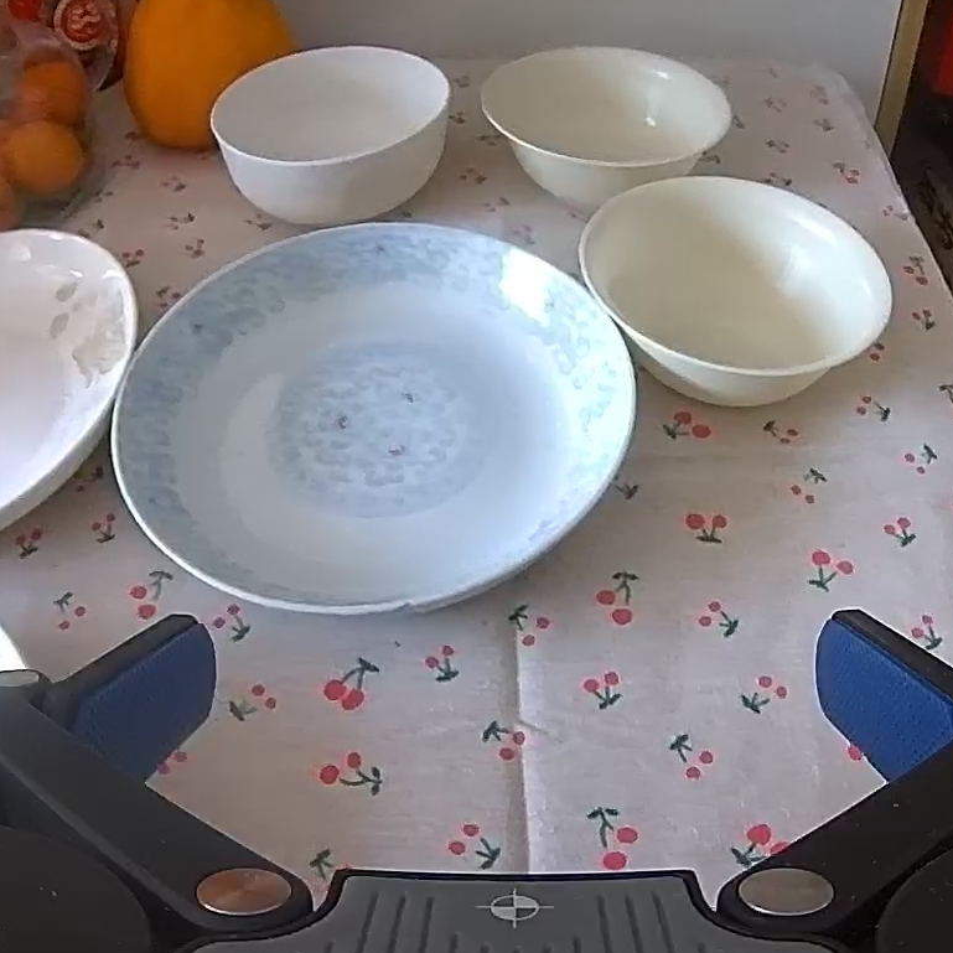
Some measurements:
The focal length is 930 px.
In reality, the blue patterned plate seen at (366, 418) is seventeen centimetres wide.
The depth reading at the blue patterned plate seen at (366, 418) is thirty-two centimetres.
